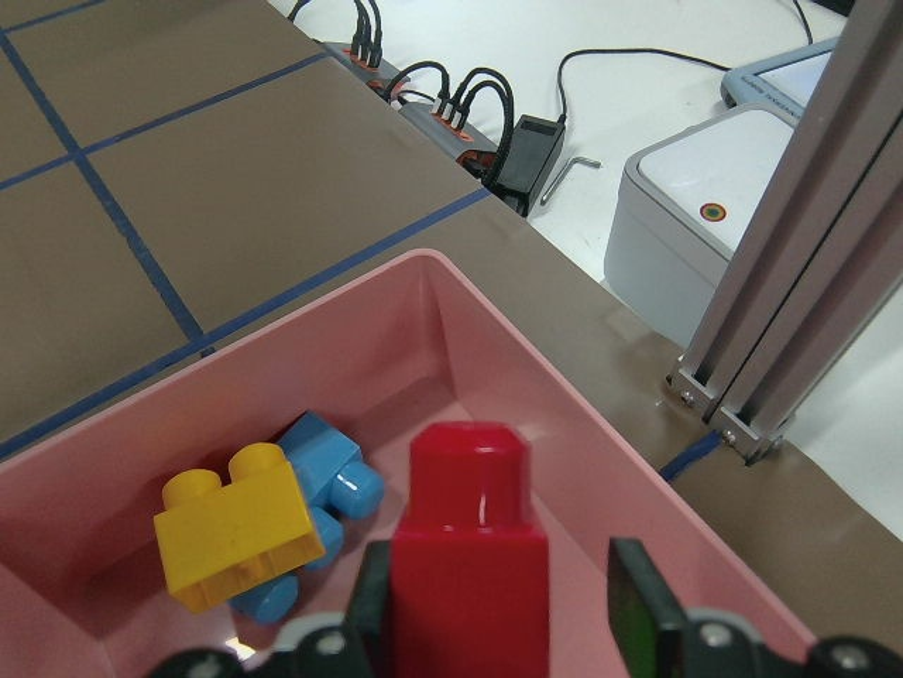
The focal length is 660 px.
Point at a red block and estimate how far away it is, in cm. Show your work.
Position in the image: (469, 543)
Edge pixels: (392, 550), (548, 550)
Size in pixels = 548 − 392 = 156 px
True size ≈ 3.1 cm
Depth = focal length × true size ÷ size in pixels = 660 × 3.1 ÷ 156 = 13.1 cm
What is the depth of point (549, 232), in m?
0.586
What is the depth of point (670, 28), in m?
0.783
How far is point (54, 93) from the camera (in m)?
0.593
